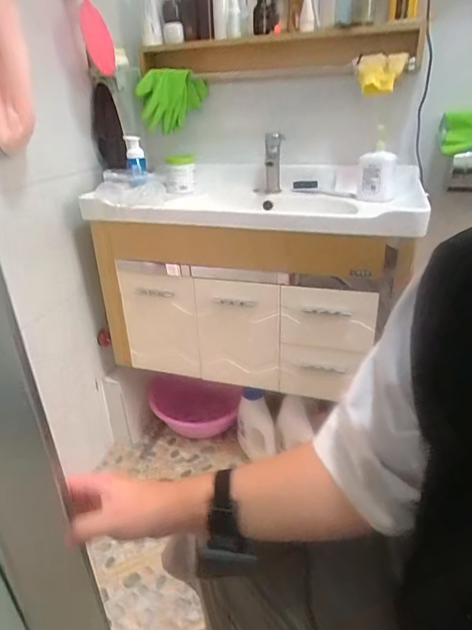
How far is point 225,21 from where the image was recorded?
1.141 m

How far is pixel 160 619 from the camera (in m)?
0.925

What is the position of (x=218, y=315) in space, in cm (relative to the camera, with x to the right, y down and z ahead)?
(-4.3, 0.2, 104.8)

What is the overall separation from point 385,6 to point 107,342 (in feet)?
3.731

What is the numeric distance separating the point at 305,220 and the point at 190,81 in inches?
24.84

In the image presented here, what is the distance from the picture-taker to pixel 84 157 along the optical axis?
44.49 inches

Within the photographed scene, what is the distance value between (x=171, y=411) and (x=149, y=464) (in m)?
0.184

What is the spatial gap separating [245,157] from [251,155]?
0.73 inches

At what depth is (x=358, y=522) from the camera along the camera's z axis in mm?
459

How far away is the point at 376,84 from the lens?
0.995 m

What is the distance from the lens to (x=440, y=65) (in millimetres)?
1045

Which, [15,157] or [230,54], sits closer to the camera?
[15,157]

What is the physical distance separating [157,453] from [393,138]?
3.773 feet

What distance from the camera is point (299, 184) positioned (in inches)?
48.37

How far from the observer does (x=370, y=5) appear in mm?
1027

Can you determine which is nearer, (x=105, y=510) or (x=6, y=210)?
(x=105, y=510)

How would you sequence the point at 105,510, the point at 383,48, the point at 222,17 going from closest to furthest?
the point at 105,510 → the point at 383,48 → the point at 222,17

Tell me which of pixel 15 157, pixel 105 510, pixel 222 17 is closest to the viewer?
pixel 105 510

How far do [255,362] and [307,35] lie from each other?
33.12 inches

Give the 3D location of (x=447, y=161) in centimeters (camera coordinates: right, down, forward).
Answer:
(56.3, -40.7, 113.1)

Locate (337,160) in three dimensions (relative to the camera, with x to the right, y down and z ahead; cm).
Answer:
(29.5, -45.0, 124.0)

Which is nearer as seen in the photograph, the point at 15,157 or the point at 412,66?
the point at 15,157

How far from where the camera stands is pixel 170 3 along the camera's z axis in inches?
45.31
